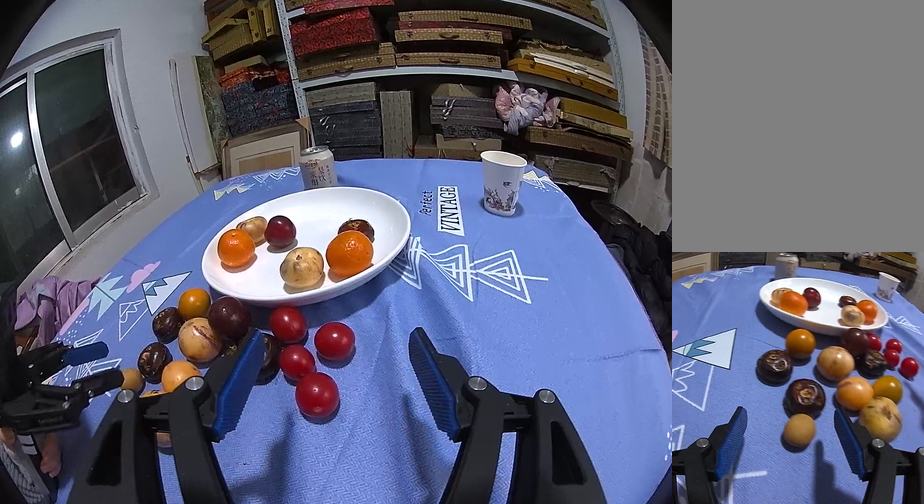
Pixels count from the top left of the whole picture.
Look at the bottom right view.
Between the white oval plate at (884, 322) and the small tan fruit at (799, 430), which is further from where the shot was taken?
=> The white oval plate.
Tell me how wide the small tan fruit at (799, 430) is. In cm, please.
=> 2.6cm.
